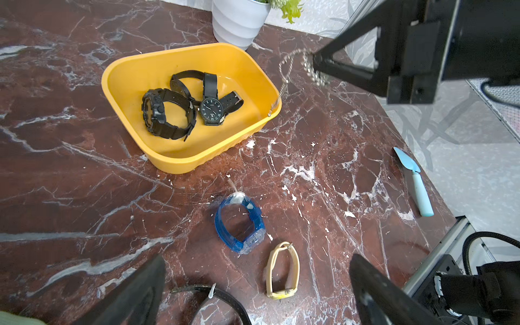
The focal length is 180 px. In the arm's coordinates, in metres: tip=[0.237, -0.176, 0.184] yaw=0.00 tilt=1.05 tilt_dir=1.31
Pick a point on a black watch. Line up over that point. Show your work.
Black watch: at (159, 127)
Where the gripper would land: (203, 270)
Error right in the picture ≈ -0.089 m
Error up in the picture ≈ 0.159 m
Picture right, in the arm's axes = (cos(yaw), sin(yaw)) = (cos(0.00), sin(0.00)) = (1.000, 0.000)
Picture up, in the arm's axes = (-sin(yaw), cos(yaw)) = (0.000, 1.000)
Move = error right × picture right + error up × picture up = -0.089 × (1.000, 0.000) + 0.159 × (0.000, 1.000) = (-0.089, 0.159) m
New position = tip + move = (0.237, -0.176) + (-0.089, 0.159) = (0.148, -0.017) m
Distance to move = √((-0.089)² + 0.159²) = 0.182 m
Lined up before moving (within 0.02 m)? 0.182 ≥ 0.02, so no
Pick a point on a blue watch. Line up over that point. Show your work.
Blue watch: at (242, 247)
Where the gripper would land: (203, 270)
Error right in the picture ≈ 0.040 m
Error up in the picture ≈ 0.023 m
Picture right, in the arm's axes = (cos(yaw), sin(yaw)) = (cos(0.00), sin(0.00)) = (1.000, 0.000)
Picture up, in the arm's axes = (-sin(yaw), cos(yaw)) = (0.000, 1.000)
Move = error right × picture right + error up × picture up = 0.040 × (1.000, 0.000) + 0.023 × (0.000, 1.000) = (0.040, 0.023) m
New position = tip + move = (0.237, -0.176) + (0.040, 0.023) = (0.277, -0.153) m
Distance to move = √(0.040² + 0.023²) = 0.046 m
Lined up before moving (within 0.02 m)? 0.046 ≥ 0.02, so no
